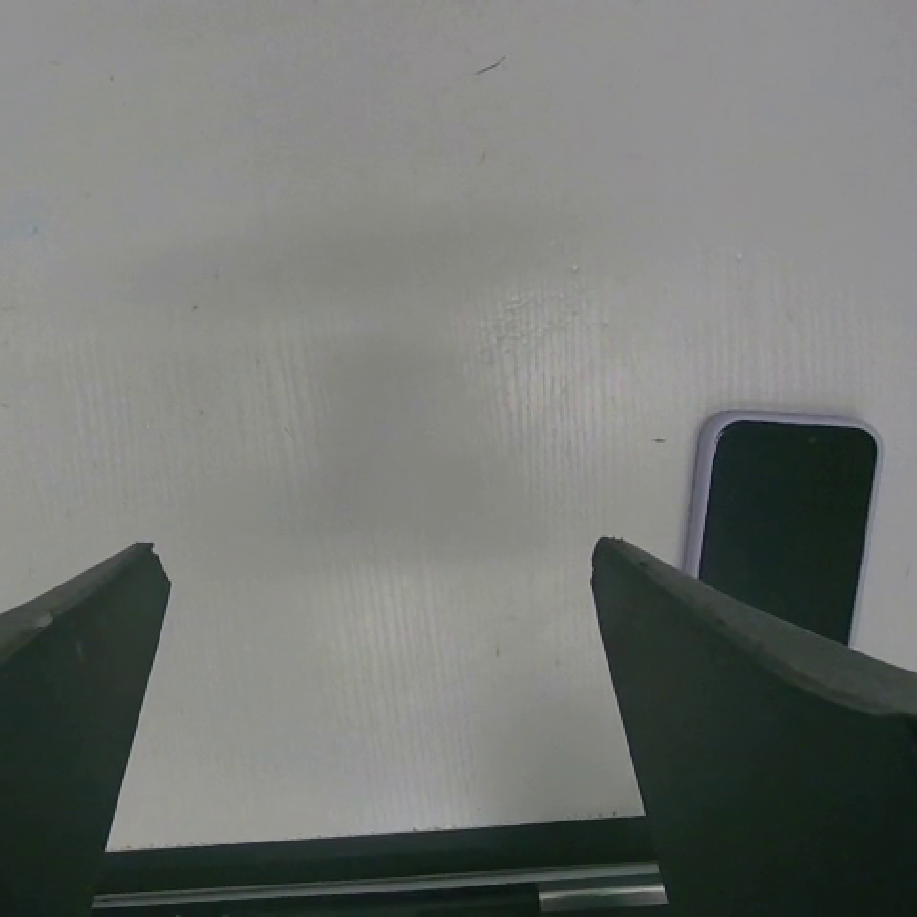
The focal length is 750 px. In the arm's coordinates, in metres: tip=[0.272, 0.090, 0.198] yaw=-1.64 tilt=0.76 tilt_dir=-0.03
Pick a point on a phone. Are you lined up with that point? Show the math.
Phone: pixel (784, 495)
Where the gripper would land if it went straight down: (398, 458)
Offset right in the picture ≈ 0.166 m
Offset up in the picture ≈ -0.016 m
Picture right, in the arm's axes = (cos(yaw), sin(yaw)) = (cos(-1.64), sin(-1.64)) = (-0.069, -0.998)
Picture up, in the arm's axes = (-sin(yaw), cos(yaw)) = (0.998, -0.069)
Move = offset right × picture right + offset up × picture up = 0.166 × (-0.069, -0.998) + (-0.016) × (0.998, -0.069) = (-0.027, -0.165) m
Goal = tip + move = (0.272, 0.090) + (-0.027, -0.165) = (0.245, -0.075) m
Distance to move = √((-0.027)² + (-0.165)²) = 0.167 m
Lined up (within 0.02 m)? 0.167 ≥ 0.02, so no
